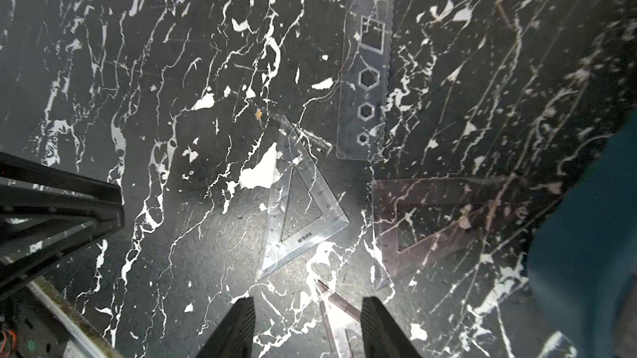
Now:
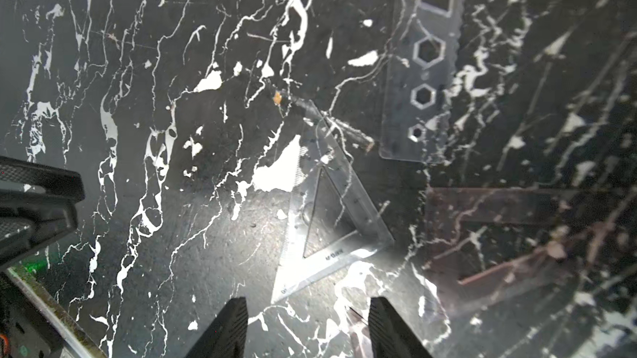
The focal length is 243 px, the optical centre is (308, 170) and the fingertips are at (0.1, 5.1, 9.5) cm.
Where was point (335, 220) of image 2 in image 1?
[305, 209]
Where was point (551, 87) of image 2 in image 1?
[453, 104]
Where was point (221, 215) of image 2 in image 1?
[214, 210]
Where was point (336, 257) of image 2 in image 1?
[306, 239]
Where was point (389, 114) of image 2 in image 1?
[342, 125]
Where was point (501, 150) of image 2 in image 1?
[423, 150]
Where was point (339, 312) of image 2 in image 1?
[310, 284]
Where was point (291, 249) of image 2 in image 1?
[271, 234]
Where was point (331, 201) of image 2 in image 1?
[301, 194]
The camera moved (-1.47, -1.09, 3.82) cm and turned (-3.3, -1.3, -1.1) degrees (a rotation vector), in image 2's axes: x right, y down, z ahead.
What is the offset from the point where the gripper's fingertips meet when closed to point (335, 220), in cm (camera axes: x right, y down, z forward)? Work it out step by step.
In image 1: (305, 209)
Lens distortion: small
Corrected for the turn = (305, 209) rotated by (3.3, 1.3, 1.1) degrees = (310, 195)
Shift in x = 310 - 335 = -25 px
Pixels from centre = 310 - 308 = 2 px
Depth = (focal length · move right - pixels from centre · move ahead) / shift = (243 · (-1.47) - 2 · 3.82) / (-25) = (-357.21 - 7.64) / (-25) = -364.85 / (-25) = 14.6 cm
Right of the camera ≈ 1.6 cm
Down from the camera ≈ 2.8 cm
Offset = (right, down, depth) - fingertips = (1.6, 2.8, 14.6) - (0.1, 5.1, 9.5) = (1.5, -2.3, 5.1) cm
Between the fingers? no
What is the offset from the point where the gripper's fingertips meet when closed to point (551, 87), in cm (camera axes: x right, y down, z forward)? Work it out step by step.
In image 1: (453, 104)
Lens distortion: small
Corrected for the turn = (453, 104) rotated by (3.3, 1.3, 1.1) degrees = (465, 91)
Shift in x = 465 - 551 = -86 px
Pixels from centre = 465 - 308 = 157 px
Depth = (focal length · move right - pixels from centre · move ahead) / shift = (243 · (-1.47) - 157 · 3.82) / (-86) = (-357.21 - 599.74) / (-86) = -956.95 / (-86) = 11.1 cm
Right of the camera ≈ 11.1 cm
Down from the camera ≈ -3.6 cm
Offset = (right, down, depth) - fingertips = (11.1, -3.6, 11.1) - (0.1, 5.1, 9.5) = (11.0, -8.7, 1.6) cm
Between the fingers? no
